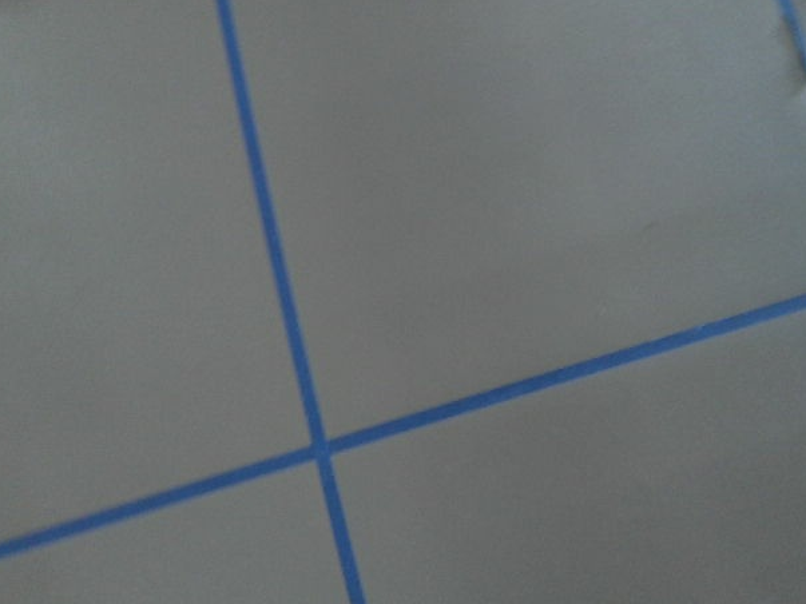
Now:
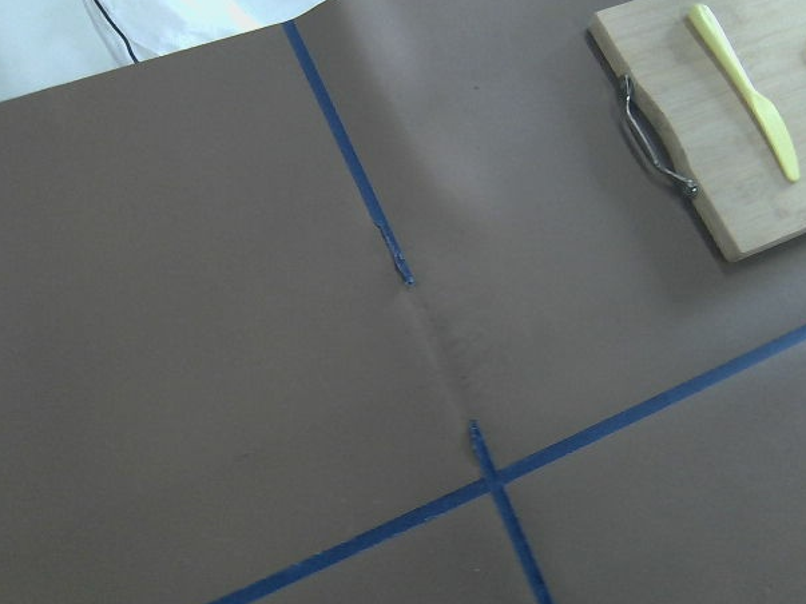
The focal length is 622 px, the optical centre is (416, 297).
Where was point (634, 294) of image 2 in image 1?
out of view
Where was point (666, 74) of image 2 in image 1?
out of view
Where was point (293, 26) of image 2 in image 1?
out of view
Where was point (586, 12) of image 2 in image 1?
out of view
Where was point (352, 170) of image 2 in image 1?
out of view
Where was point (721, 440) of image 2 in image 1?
out of view
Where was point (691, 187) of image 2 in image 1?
out of view
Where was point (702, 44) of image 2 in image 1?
out of view
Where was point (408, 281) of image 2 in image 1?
out of view
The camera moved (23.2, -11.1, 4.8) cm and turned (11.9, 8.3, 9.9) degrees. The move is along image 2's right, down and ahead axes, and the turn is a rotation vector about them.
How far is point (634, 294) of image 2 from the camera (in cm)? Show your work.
Same point in image 1: out of view, so can't triangulate
Depth ≈ 46.5 cm
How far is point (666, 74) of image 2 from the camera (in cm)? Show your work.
Same point in image 1: out of view, so can't triangulate
Depth ≈ 51.4 cm
